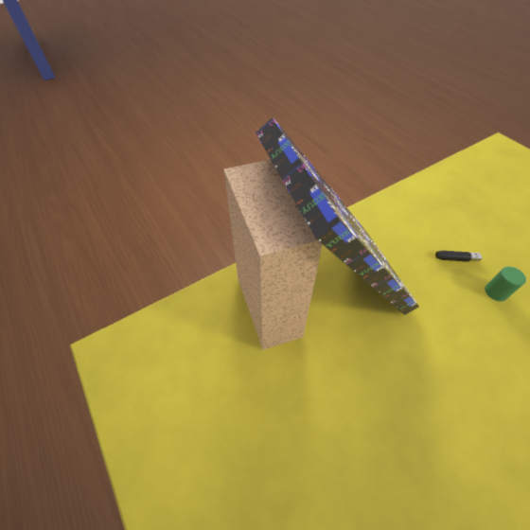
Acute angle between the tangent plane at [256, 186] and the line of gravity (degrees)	90
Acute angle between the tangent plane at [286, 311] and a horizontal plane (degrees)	90
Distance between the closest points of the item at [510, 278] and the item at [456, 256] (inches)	1.1
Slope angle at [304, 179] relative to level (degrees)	36
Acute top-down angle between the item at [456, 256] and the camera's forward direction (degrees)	84
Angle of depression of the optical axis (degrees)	54
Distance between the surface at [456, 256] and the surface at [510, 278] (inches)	2.3
